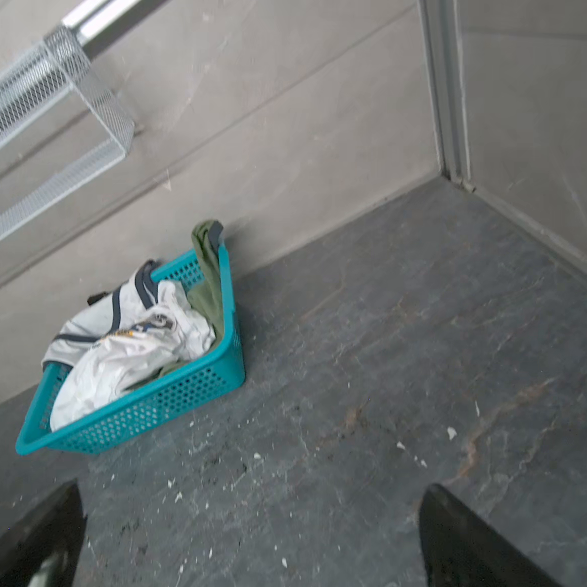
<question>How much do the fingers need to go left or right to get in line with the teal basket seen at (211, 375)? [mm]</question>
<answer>Left by 50 mm.</answer>
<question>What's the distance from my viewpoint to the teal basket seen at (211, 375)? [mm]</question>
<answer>About 439 mm.</answer>
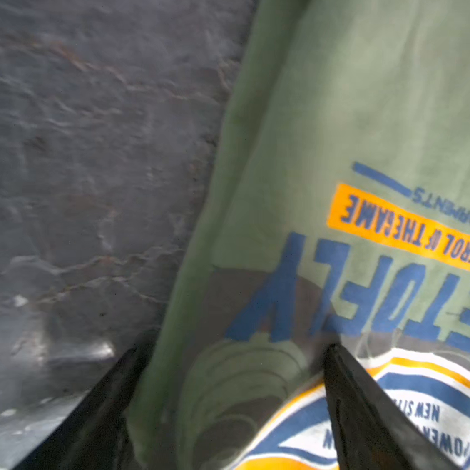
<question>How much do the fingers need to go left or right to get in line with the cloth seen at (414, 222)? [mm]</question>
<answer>Right by 60 mm.</answer>
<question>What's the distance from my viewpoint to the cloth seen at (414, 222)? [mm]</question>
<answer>About 91 mm.</answer>
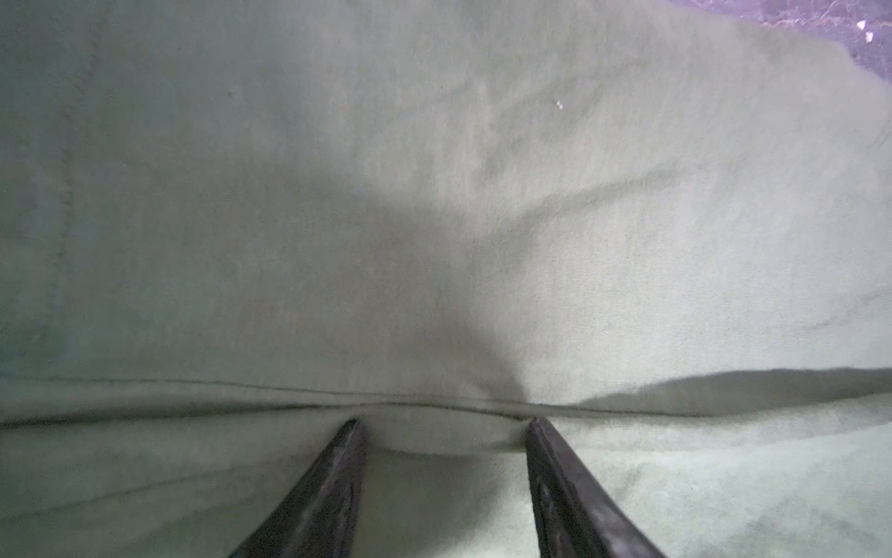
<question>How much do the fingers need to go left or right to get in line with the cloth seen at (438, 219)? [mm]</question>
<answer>Left by 1 mm.</answer>
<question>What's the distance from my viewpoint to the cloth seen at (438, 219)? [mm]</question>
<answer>About 101 mm.</answer>
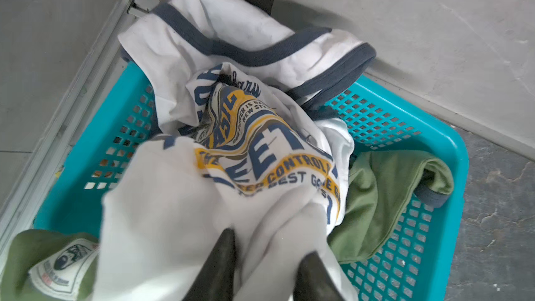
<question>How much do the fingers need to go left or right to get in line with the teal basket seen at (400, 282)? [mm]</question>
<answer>Right by 149 mm.</answer>
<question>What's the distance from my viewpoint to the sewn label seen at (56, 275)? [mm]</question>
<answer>About 142 mm.</answer>
